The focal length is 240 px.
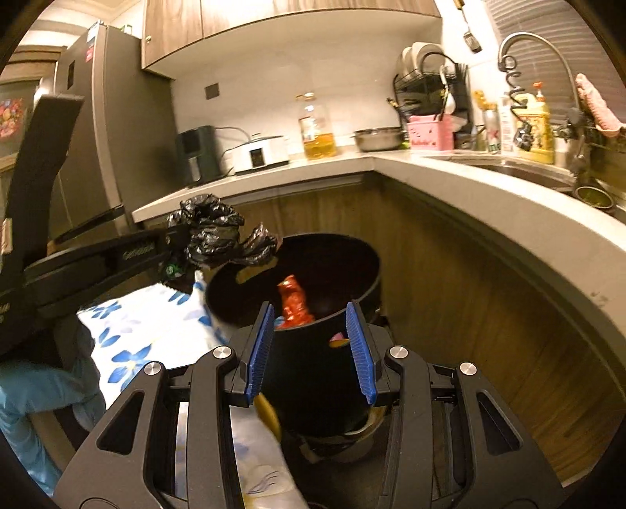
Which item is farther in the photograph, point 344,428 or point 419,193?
point 419,193

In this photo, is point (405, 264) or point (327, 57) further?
point (327, 57)

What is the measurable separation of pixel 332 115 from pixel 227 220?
1.222m

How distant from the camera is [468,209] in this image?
253mm

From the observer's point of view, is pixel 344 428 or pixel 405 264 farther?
pixel 405 264

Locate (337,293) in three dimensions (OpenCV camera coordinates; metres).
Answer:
(0.046, 0.074, 0.391)

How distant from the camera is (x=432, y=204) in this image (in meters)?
0.419

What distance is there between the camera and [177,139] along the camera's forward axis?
98.8cm

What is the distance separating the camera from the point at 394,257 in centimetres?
76.4

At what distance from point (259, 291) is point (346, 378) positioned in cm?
20.7

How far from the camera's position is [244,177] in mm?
764

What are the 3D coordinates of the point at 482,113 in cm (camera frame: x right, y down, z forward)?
(66.5, -52.0, 62.0)

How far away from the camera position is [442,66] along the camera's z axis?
668 mm

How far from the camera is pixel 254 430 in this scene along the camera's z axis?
0.619 feet

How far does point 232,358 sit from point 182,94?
159.3 cm

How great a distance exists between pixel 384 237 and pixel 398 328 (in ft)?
1.131

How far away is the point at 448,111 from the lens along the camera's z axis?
0.723m

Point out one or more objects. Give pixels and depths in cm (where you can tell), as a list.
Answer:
- bin (313,372): 22.1 cm
- red wrapper (295,301): 36.6 cm
- fridge (113,137)
